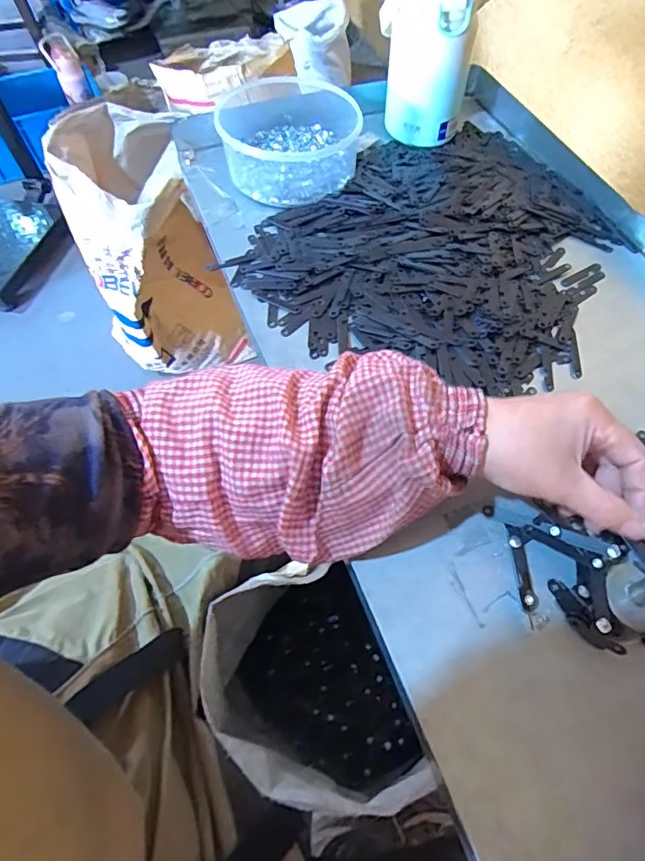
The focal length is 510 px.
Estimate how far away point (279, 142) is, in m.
0.537
